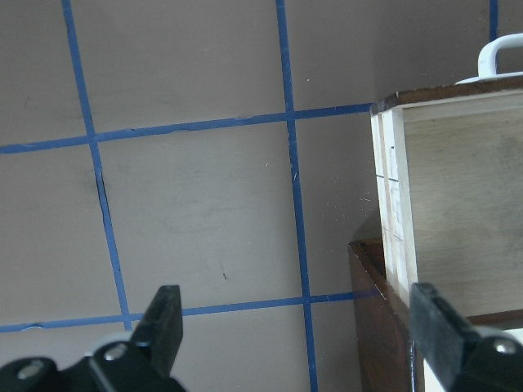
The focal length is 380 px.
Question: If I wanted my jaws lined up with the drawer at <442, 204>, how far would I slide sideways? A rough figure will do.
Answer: Right by 14 centimetres.

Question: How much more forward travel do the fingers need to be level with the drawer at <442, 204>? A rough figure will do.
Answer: Roughly 19 centimetres.

